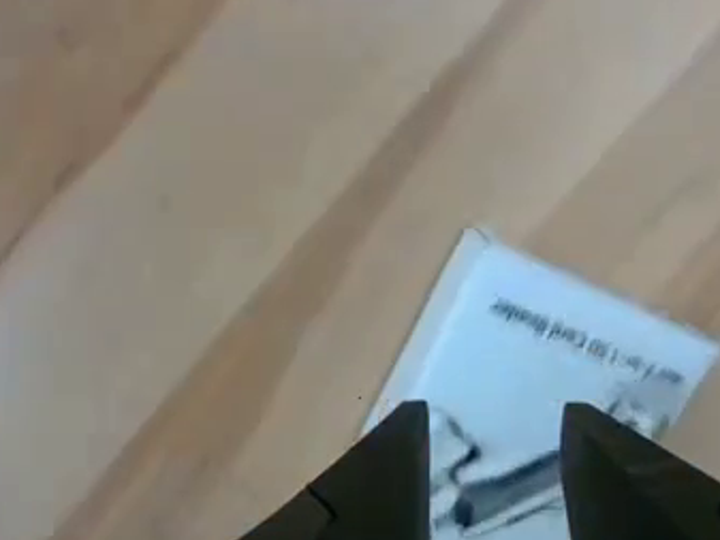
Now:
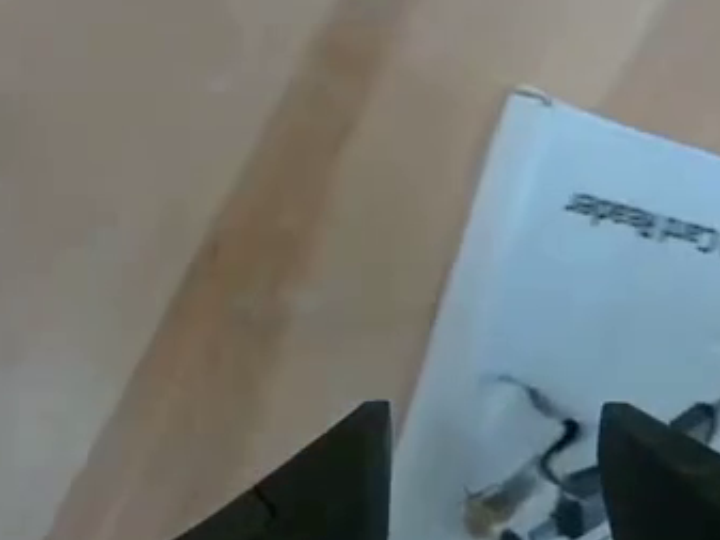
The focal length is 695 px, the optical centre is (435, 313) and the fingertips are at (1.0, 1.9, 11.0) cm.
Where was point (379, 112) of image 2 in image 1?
[379, 238]
